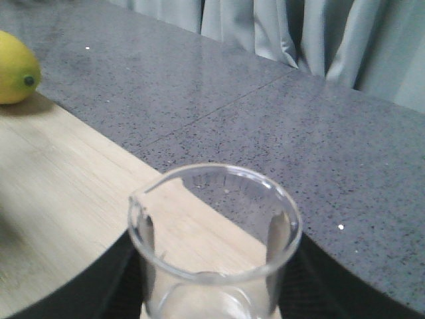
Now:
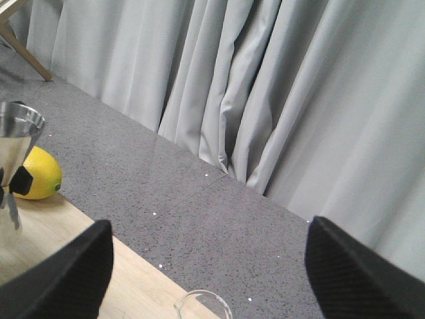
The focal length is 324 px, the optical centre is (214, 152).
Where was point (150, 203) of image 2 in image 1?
[182, 106]
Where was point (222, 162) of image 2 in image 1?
[287, 52]
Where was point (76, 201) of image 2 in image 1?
[79, 109]
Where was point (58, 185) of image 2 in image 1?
[29, 79]
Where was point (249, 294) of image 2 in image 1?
[339, 218]
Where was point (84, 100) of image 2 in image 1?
[112, 10]
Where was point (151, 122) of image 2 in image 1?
[190, 22]
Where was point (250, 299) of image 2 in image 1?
[341, 226]
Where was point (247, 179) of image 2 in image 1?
[327, 71]
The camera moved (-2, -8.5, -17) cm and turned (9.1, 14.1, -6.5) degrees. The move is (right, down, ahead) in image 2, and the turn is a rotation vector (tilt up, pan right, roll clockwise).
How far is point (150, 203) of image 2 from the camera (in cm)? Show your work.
In image 1: (182, 106)
Lens distortion: small
With the camera's turn undone = (182, 106) rotated by (-9.1, -14.1, 6.5) degrees = (101, 149)
Parallax in y = 149 − 203 = -54 px
Pixels from centre = 149 − 152 = -3 px
Depth = (focal length × move down − pixels from centre × move ahead) / parallax = (324 × (-8.5) − (-3) × (-17)) / (-54) = (-2754 − 51) / (-54) = -2805 / (-54) = 51.9 cm
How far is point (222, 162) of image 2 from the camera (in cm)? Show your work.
In image 1: (287, 52)
Lens distortion: small
With the camera's turn undone = (287, 52) rotated by (-9.1, -14.1, 6.5) degrees = (212, 112)
Parallax in y = 112 − 162 = -50 px
Pixels from centre = 112 − 152 = -40 px
Depth = (focal length × move down − pixels from centre × move ahead) / parallax = (324 × (-8.5) − (-40) × (-17)) / (-50) = (-2754 − 680) / (-50) = -3434 / (-50) = 68.7 cm
